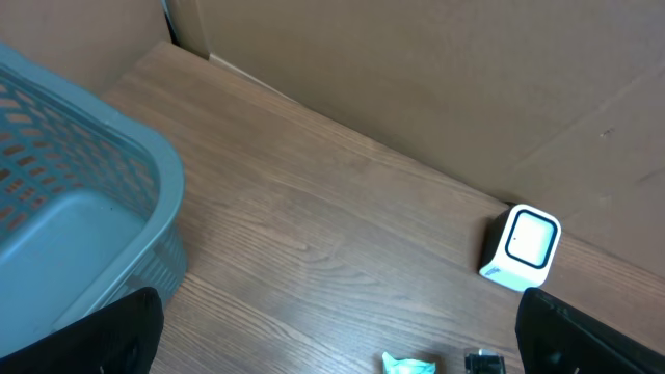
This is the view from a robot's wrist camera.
What's farther from the viewpoint: the spot at pixel (527, 21) or the spot at pixel (148, 160)?
Answer:
The spot at pixel (527, 21)
What distance is the spot at pixel (430, 207) from the camera at? Roughly is fine. Spell it out.
Answer:
Twenty-five inches
Need the farther of the spot at pixel (537, 340) and the spot at pixel (122, 216) from the camera.
Answer:
The spot at pixel (122, 216)
From where this photo was taken, how far away is the spot at pixel (434, 218)? Roughly is fine. Spell it out.
Answer:
Twenty-four inches
How far is the spot at pixel (178, 117) from me, looking through this camera? Roughly is fine. Spell it out.
Answer:
Twenty-four inches
Measure how far the spot at pixel (430, 207) and the spot at pixel (148, 160) are from each other. Roughly is fine. Spell it out.
Answer:
Nineteen inches
Please determine how far apart the spot at pixel (527, 21) and the spot at pixel (537, 340) are. Roughly is fine. Spell it out.
Answer:
Seventeen inches
How much is the distance from the spot at pixel (122, 216) to the spot at pixel (434, 218)? Roughly is fine. Spell it out.
Answer:
Twenty-one inches
